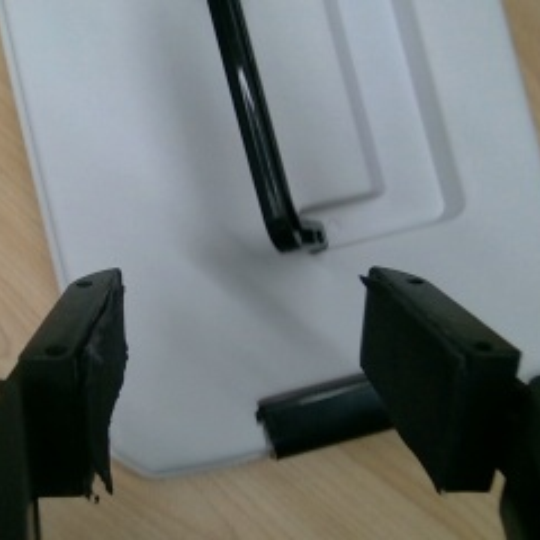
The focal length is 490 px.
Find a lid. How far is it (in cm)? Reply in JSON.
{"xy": [178, 169], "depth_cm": 19.2}
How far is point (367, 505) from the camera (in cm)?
19.8
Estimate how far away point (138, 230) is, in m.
0.192
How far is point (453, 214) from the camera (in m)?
0.200
